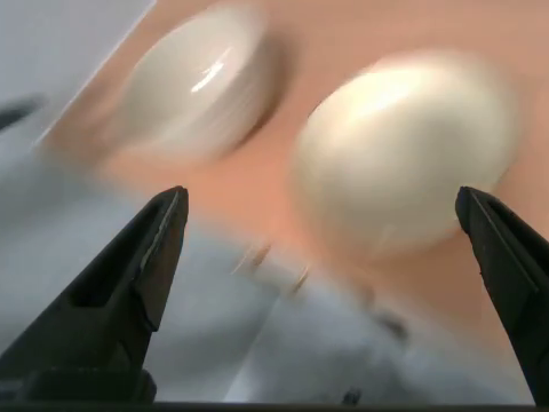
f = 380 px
### Please tell me whether point x=495, y=351 or the shallow bowl seen at x=407, y=144 is farther from the camera. Reply in plain English.
The shallow bowl seen at x=407, y=144 lies farther out.

### Say how far the shallow bowl seen at x=407, y=144 is from point x=174, y=143. Roughly is fine. Reply in plain English.
Around 165 mm, point to point.

### How much distance separates the camera from point x=251, y=316? Roughly is fine. Reply in plain English.
That's 1044 mm.

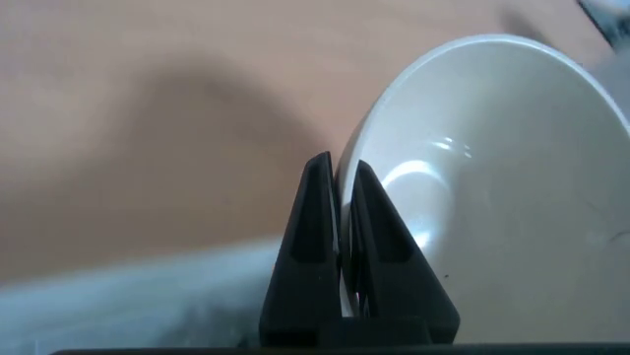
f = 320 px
### Say how far the bowl seen at x=492, y=197 is from point x=612, y=247. Roughly is fine. Reply in plain English.
Around 51 mm, point to point.

### How much distance separates the camera from point x=615, y=309? Roughly is fine. Reply in plain English.
That's 132 mm.

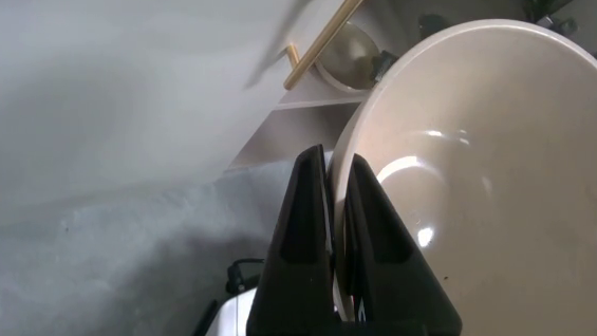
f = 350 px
### Say how far the big bowl seen at x=497, y=172 is from point x=172, y=322. Roughly is fine. Reply in plain English.
Around 710 mm, point to point.

### How much distance separates the camera from the big bowl seen at x=497, y=172? Roughly is fine. Reply in plain English.
That's 168 mm.

